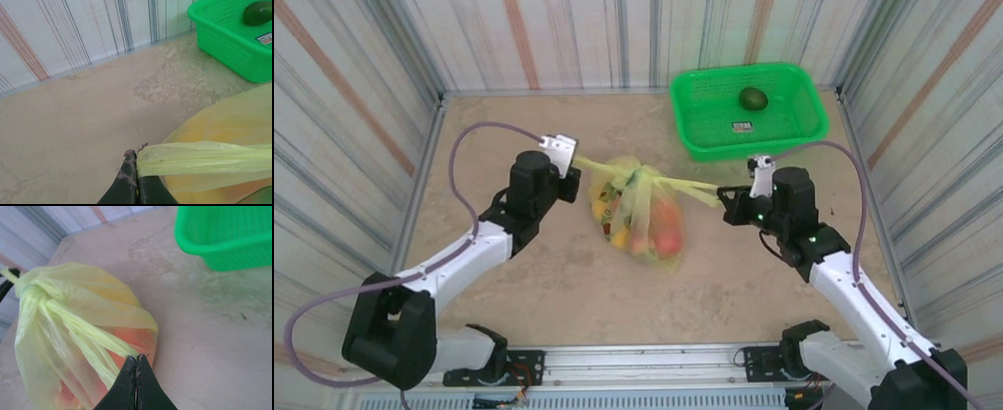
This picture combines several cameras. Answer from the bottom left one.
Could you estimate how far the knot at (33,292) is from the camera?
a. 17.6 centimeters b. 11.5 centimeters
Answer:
a
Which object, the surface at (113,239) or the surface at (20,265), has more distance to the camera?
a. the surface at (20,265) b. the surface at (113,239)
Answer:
a
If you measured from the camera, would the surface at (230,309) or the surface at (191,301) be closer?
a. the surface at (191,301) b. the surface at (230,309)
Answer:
b
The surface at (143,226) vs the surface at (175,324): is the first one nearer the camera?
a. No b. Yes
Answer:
a
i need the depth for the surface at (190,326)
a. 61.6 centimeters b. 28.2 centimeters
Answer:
b
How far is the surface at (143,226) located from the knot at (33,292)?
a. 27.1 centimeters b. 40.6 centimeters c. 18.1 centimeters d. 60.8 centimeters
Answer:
b
